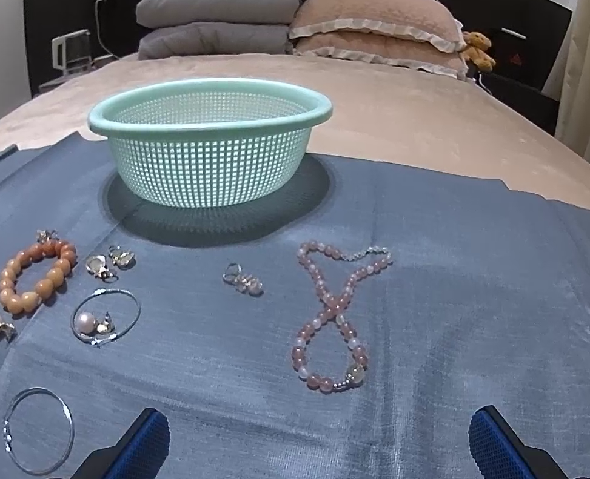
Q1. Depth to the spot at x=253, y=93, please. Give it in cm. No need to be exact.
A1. 38

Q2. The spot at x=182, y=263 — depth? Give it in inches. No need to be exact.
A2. 9

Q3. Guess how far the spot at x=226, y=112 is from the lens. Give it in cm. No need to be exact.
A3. 40

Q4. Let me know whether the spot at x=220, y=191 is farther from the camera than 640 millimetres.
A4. no

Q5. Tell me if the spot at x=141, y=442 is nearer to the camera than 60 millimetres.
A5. no

